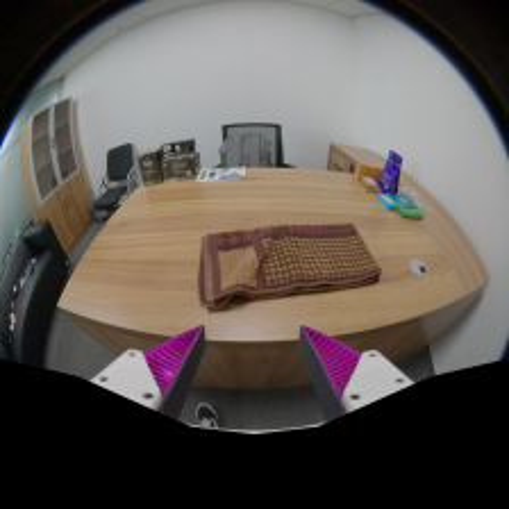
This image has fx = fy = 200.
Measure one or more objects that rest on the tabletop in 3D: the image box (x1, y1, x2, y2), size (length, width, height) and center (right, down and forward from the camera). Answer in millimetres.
1. brown patterned cloth: [198, 225, 382, 309], [366, 175, 32], [74, 6, 392] mm

